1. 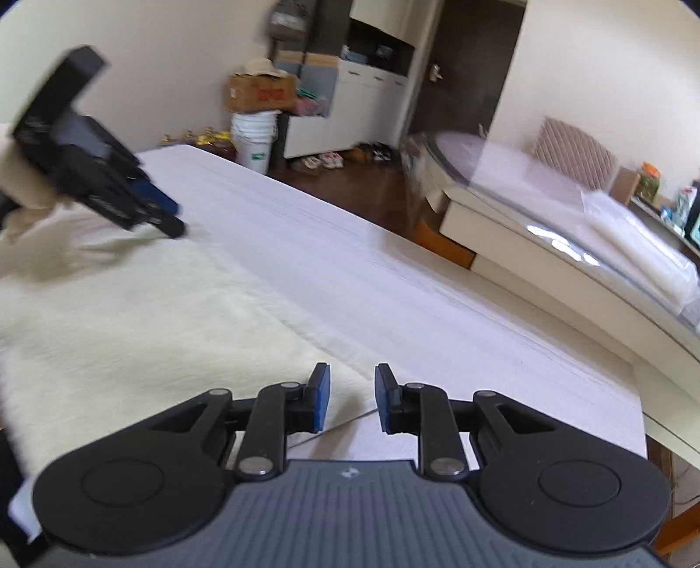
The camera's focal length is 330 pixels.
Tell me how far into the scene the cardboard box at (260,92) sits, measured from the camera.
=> Roughly 1.7 m
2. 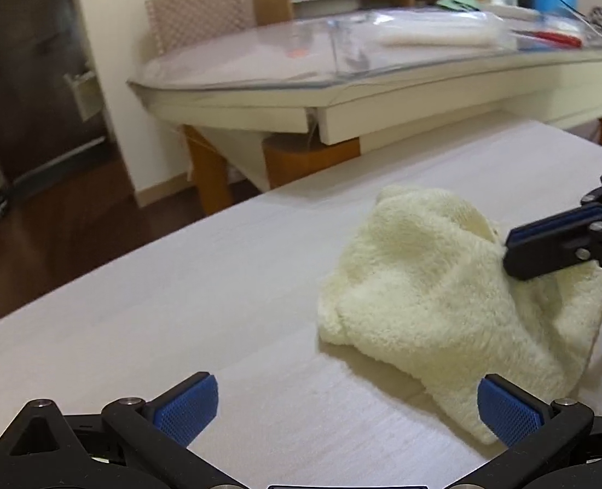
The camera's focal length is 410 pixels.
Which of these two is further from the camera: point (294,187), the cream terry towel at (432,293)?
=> Point (294,187)
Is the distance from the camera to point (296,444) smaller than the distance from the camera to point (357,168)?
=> Yep
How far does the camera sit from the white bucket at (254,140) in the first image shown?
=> Roughly 1.9 m
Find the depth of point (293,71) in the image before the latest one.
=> Roughly 2.1 m
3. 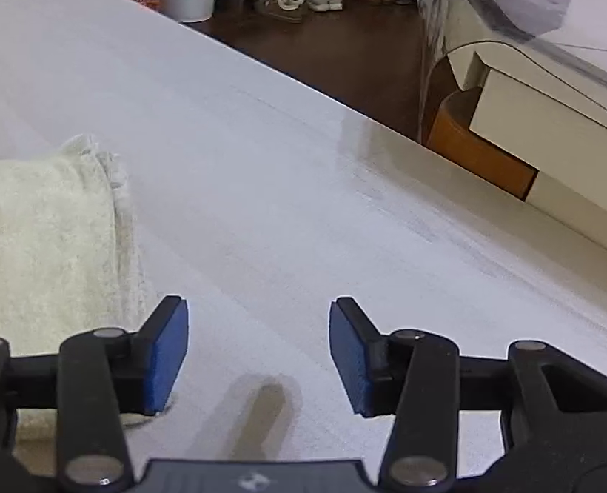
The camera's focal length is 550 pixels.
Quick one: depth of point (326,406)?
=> Roughly 0.2 m
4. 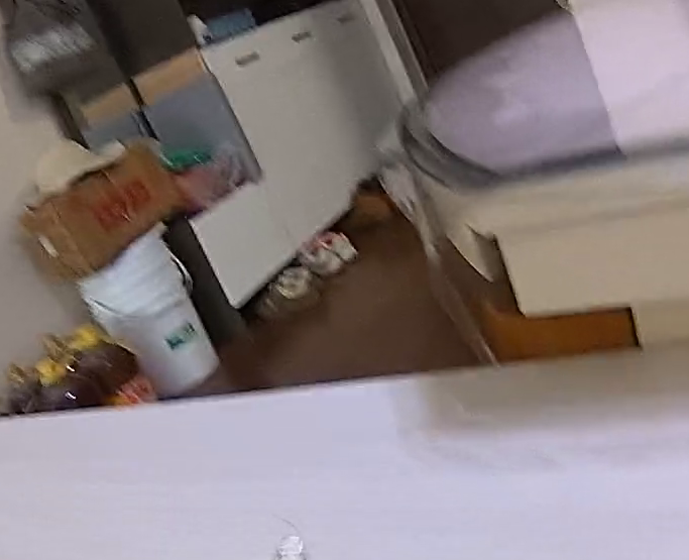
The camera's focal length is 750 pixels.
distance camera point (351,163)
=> Roughly 3.1 m
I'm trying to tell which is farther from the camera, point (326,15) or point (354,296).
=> Point (326,15)
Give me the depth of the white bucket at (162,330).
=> Roughly 2.2 m
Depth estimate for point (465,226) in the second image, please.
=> Roughly 0.2 m
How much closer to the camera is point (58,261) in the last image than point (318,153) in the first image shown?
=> 0.3 m
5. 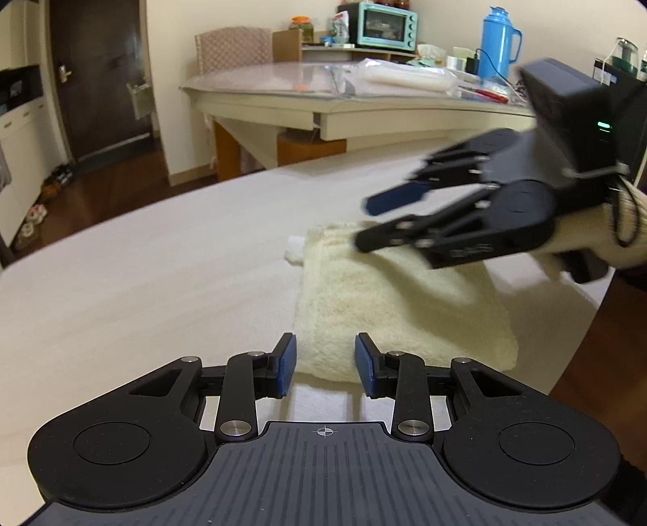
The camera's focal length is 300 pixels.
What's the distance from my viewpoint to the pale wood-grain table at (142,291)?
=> Roughly 0.2 m
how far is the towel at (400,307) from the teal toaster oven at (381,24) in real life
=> Roughly 2.0 m
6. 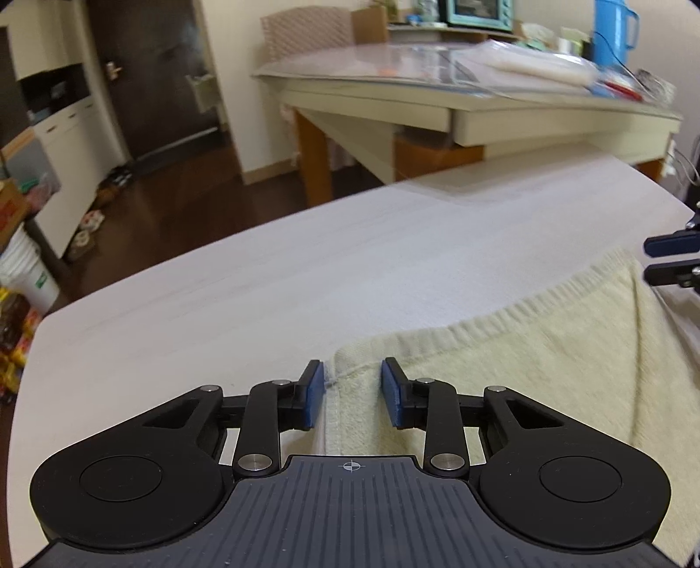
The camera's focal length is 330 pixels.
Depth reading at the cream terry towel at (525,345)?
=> Roughly 0.2 m
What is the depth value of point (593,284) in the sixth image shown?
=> Roughly 0.2 m
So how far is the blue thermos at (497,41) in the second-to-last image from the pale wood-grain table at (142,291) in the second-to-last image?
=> Roughly 1.3 m
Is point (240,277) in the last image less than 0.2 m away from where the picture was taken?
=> Nope
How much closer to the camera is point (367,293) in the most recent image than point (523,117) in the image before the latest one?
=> 0.4 m
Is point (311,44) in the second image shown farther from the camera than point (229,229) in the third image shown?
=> Yep
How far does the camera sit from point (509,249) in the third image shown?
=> Roughly 0.3 m
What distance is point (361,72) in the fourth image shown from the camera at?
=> Roughly 3.3 m
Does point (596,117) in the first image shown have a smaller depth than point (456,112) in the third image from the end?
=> Nope
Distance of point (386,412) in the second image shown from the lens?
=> Roughly 0.2 m
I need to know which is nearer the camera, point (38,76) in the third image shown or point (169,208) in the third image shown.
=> Point (169,208) in the third image shown
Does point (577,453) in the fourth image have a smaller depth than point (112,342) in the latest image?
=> Nope
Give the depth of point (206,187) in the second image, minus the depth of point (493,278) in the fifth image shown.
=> 0.9 m
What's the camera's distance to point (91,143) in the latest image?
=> Roughly 1.9 m
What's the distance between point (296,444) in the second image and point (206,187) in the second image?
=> Roughly 1.0 m
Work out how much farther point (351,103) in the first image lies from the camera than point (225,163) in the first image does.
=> Roughly 1.9 m
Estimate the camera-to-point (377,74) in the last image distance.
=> Roughly 0.3 m
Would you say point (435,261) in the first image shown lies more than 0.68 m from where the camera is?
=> Nope
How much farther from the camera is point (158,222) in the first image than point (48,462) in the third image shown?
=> 0.1 m
